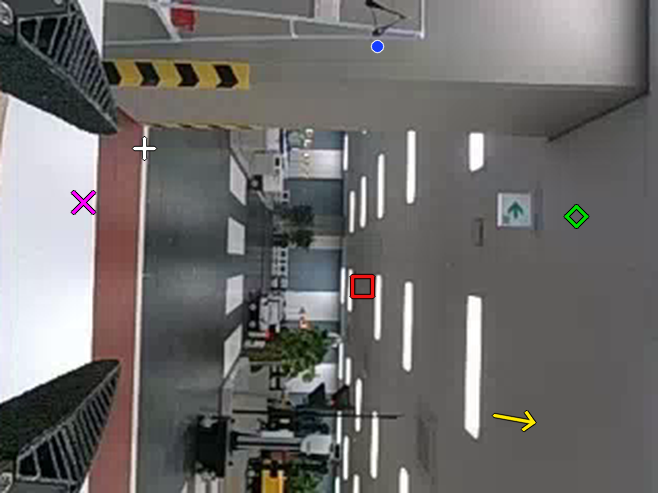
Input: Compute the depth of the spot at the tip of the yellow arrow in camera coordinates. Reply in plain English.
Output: Estimated at 3.14 meters.
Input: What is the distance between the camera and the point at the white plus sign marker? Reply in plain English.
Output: Roughly 3.00 meters.
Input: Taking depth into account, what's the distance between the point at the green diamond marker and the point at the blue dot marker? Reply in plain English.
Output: The distance is about 1.57 meters.
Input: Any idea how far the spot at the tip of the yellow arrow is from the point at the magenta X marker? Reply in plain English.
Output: Around 3.36 meters.
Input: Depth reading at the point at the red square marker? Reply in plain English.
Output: 9.54 meters or so.
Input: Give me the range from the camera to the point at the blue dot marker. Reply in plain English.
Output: It's about 2.13 meters away.
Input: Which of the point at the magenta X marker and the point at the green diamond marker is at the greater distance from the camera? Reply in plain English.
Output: The point at the green diamond marker is deeper.
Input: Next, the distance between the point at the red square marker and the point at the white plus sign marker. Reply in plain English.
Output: It's about 7.00 meters.
